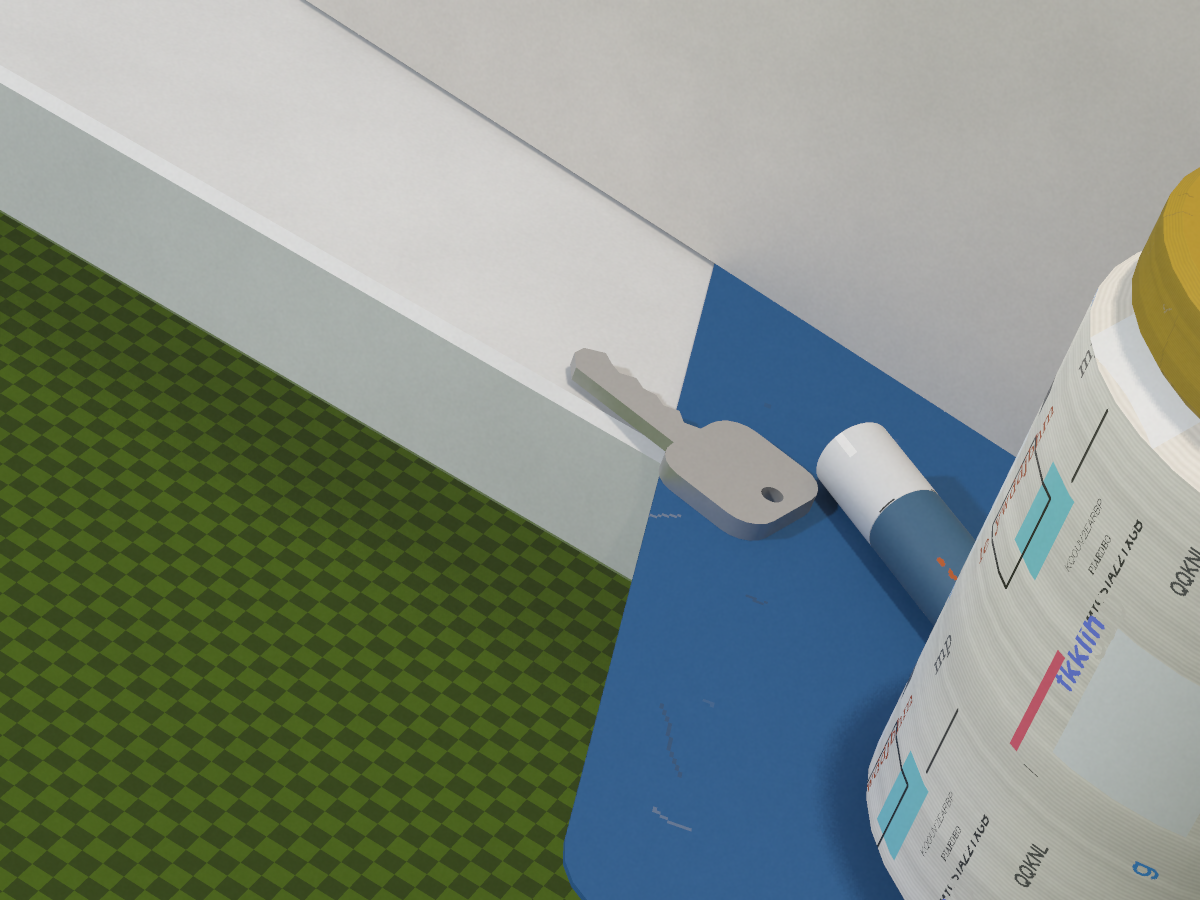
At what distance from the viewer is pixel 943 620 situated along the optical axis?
1.653 feet

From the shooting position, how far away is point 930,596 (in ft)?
1.840

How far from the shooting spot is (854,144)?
60.8 cm

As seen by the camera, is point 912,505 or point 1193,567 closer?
point 1193,567

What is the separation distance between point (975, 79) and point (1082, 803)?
163 millimetres

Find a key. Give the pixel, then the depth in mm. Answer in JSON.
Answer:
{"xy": [706, 457], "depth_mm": 579}

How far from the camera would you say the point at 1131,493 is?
0.454 meters

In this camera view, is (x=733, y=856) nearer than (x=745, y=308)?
Yes

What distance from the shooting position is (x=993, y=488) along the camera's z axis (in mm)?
605

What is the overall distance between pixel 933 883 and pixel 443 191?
0.616ft

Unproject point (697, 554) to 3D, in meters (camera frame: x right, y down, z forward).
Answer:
(0.016, 0.017, 0.563)

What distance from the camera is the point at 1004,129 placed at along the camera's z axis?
0.590 meters

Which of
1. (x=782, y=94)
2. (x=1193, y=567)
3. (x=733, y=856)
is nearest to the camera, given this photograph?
(x=1193, y=567)

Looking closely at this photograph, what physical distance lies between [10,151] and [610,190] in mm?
112

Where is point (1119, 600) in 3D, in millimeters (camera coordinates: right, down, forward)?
(70, 20, 459)

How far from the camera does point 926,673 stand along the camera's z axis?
504 millimetres

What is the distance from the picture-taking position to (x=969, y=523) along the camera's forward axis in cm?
59.4

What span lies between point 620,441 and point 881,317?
0.203 ft
